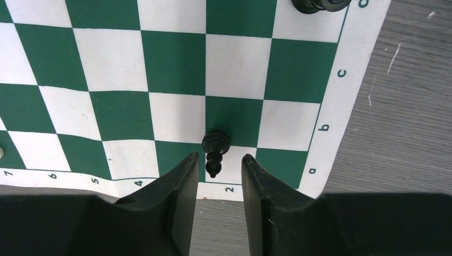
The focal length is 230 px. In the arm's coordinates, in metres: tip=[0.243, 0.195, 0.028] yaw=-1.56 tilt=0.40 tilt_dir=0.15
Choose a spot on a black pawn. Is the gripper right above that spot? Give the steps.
Black pawn: at (215, 140)
Spot straight below the gripper: (218, 158)
Gap right in the picture: about -0.002 m
Gap up in the picture: about 0.008 m
Picture right, in the arm's axes = (cos(yaw), sin(yaw)) = (cos(-1.56), sin(-1.56)) = (0.011, -1.000)
Picture up, in the arm's axes = (-sin(yaw), cos(yaw)) = (1.000, 0.011)
Move = gap right * picture right + gap up * picture up = -0.002 * (0.011, -1.000) + 0.008 * (1.000, 0.011) = (0.008, 0.002) m
New position = tip + move = (0.243, 0.195) + (0.008, 0.002) = (0.251, 0.197) m
Length of the move = sqrt(0.008^2 + 0.002^2) = 0.008 m
Lined up (within 0.02 m)? 0.008 < 0.02, so yes
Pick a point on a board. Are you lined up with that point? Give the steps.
Board: at (130, 74)
Spot straight below the gripper: (218, 158)
Gap right in the picture: about -0.054 m
Gap up in the picture: about 0.051 m
Picture right, in the arm's axes = (cos(yaw), sin(yaw)) = (cos(-1.56), sin(-1.56)) = (0.011, -1.000)
Picture up, in the arm's axes = (-sin(yaw), cos(yaw)) = (1.000, 0.011)
Move = gap right * picture right + gap up * picture up = -0.054 * (0.011, -1.000) + 0.051 * (1.000, 0.011) = (0.050, 0.055) m
New position = tip + move = (0.243, 0.195) + (0.050, 0.055) = (0.293, 0.250) m
Length of the move = sqrt(0.050^2 + 0.055^2) = 0.074 m
Lined up (within 0.02 m)? 0.074 >= 0.02, so no
